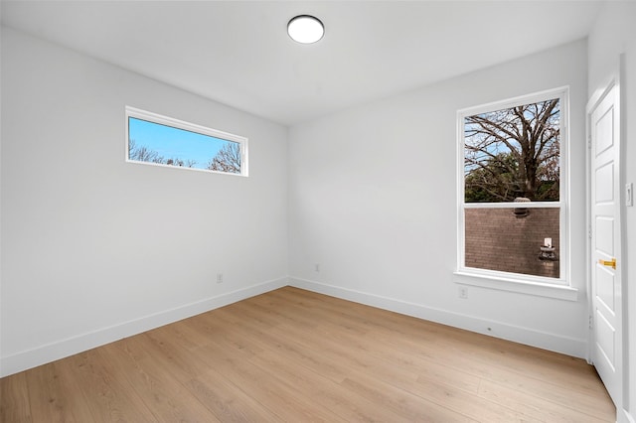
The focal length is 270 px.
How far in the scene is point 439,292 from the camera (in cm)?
307

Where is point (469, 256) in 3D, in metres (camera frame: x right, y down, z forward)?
(1.66, 0.49, 2.96)

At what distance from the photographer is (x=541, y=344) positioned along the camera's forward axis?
247cm

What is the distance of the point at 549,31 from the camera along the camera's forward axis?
7.24 ft

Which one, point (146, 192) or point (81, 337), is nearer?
point (81, 337)

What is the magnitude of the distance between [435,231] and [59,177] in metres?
3.73

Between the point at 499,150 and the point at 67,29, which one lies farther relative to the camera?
the point at 499,150

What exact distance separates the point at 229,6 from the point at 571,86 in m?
2.92

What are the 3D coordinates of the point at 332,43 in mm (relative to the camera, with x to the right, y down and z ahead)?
(126, -1469, 2363)

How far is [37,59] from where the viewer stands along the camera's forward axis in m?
2.28

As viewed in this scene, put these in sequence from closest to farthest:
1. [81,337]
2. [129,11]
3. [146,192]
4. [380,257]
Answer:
[129,11], [81,337], [146,192], [380,257]

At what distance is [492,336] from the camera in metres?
2.72

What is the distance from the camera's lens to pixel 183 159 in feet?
10.9

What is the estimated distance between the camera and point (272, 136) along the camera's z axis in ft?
14.5

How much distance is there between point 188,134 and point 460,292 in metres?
3.70

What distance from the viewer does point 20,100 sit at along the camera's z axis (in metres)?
2.19

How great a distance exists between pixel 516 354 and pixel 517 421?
36.1 inches

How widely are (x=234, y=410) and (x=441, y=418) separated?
131cm

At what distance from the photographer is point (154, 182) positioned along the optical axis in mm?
3014

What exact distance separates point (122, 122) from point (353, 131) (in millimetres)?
2715

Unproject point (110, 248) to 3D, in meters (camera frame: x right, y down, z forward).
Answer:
(-2.05, 0.37, 2.68)

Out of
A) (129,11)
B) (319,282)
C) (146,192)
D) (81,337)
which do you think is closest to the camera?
(129,11)

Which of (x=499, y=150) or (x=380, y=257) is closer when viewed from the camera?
(x=499, y=150)
